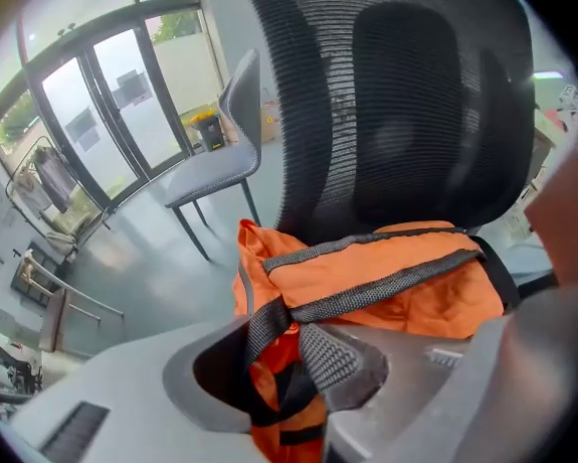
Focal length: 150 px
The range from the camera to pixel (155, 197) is 1.426 metres.
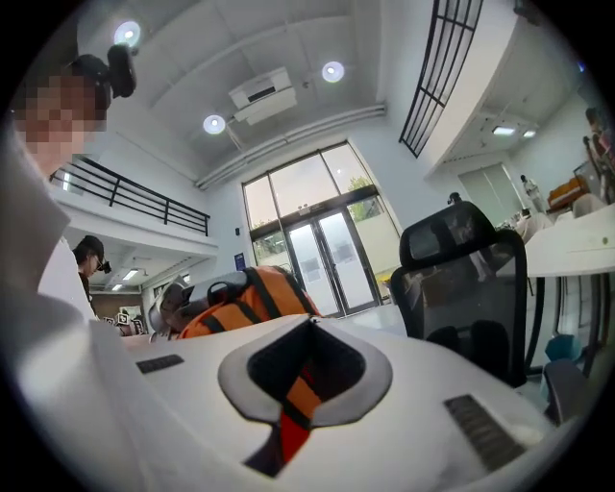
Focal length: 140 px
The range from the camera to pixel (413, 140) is 2.665 metres.
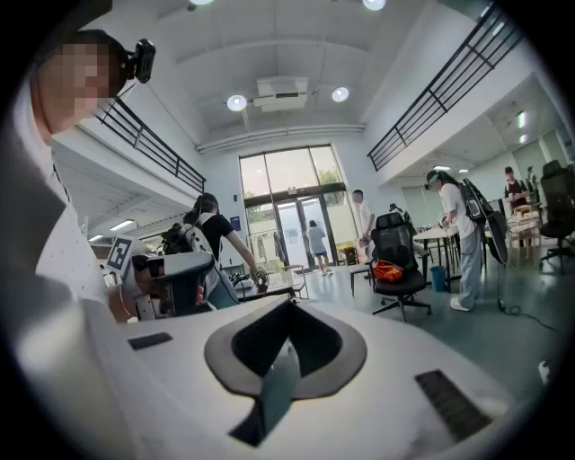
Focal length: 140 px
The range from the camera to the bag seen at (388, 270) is 1.231 metres.
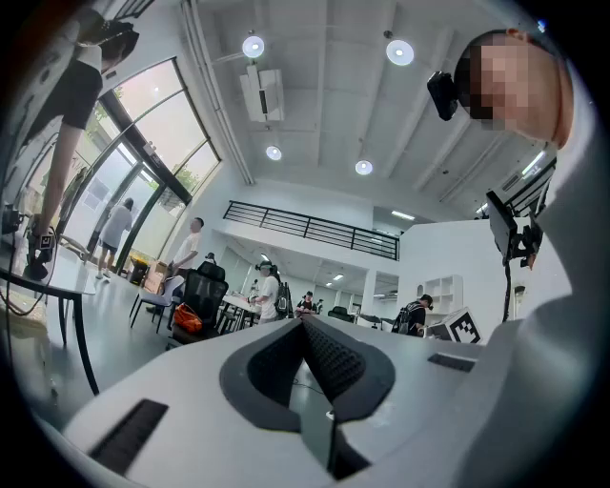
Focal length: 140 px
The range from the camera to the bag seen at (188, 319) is 1.061 metres.
